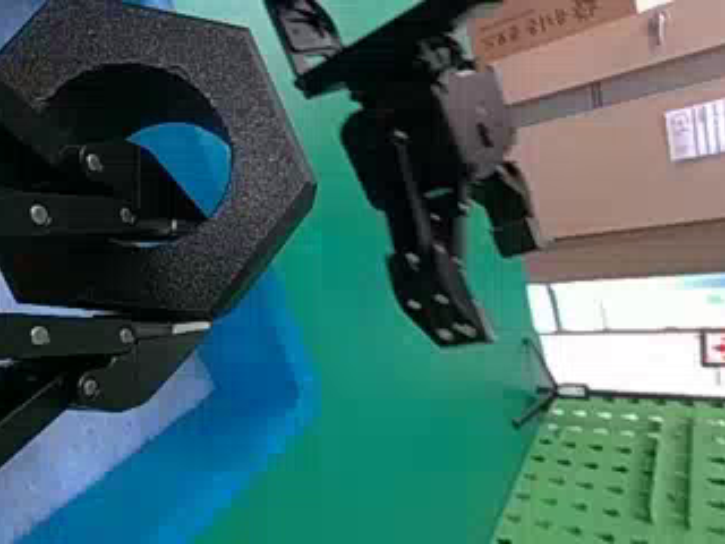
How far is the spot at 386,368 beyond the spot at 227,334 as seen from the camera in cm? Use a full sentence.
Along the optical axis, the spot at 386,368 is offset behind the spot at 227,334 by 23.0 centimetres.
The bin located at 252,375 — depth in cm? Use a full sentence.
Relative to the camera, the bin located at 252,375 sits at a depth of 37.8 centimetres.
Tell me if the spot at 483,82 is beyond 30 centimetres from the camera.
no
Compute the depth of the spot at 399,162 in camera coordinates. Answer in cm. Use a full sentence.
The depth of the spot at 399,162 is 20.3 centimetres.
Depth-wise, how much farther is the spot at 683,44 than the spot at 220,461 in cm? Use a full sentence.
Taking the spot at 220,461 as the reference, the spot at 683,44 is farther away by 153.0 centimetres.
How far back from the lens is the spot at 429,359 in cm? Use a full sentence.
The spot at 429,359 is at a depth of 68.4 centimetres.
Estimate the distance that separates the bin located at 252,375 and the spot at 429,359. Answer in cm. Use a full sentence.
The spot at 429,359 lies at a distance from the bin located at 252,375 of about 35.6 centimetres.
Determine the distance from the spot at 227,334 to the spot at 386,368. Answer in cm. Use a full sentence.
The spot at 386,368 lies at a distance from the spot at 227,334 of about 27.4 centimetres.
